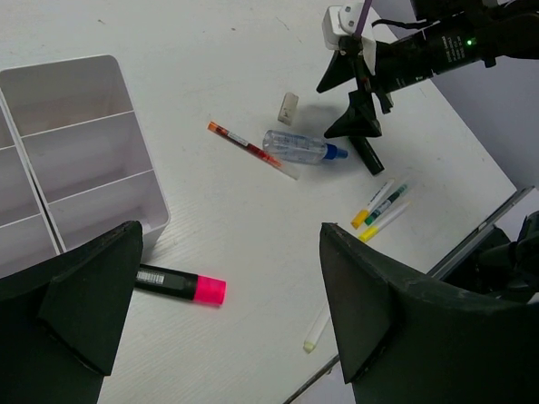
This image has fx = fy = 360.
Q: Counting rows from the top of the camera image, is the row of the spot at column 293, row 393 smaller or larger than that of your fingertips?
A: The row number is larger for the spot at column 293, row 393.
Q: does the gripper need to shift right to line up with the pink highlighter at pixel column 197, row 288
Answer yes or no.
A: no
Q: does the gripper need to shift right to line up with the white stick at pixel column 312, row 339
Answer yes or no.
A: yes
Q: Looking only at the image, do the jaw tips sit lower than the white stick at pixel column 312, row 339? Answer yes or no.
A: No.
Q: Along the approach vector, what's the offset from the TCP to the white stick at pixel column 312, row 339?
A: Estimated 4.2 cm.
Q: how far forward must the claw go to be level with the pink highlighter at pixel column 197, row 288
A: Looks like 7.3 cm.
